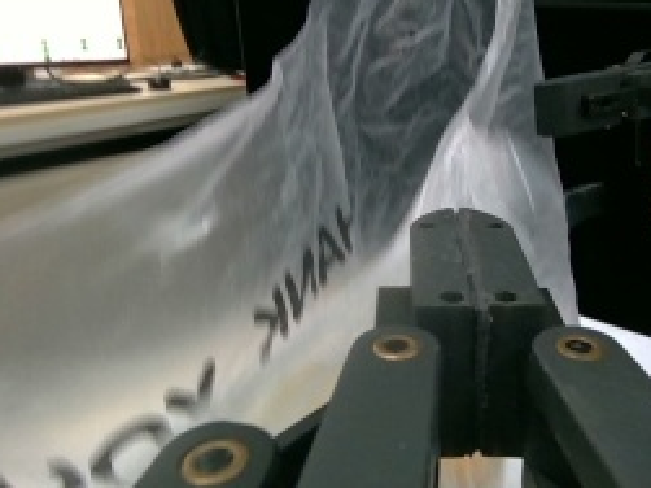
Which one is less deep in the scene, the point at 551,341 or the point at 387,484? The point at 387,484 sits closer.
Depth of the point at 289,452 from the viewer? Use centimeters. About 6.5 centimeters.
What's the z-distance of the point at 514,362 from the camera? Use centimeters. It's 7.9 centimeters away.
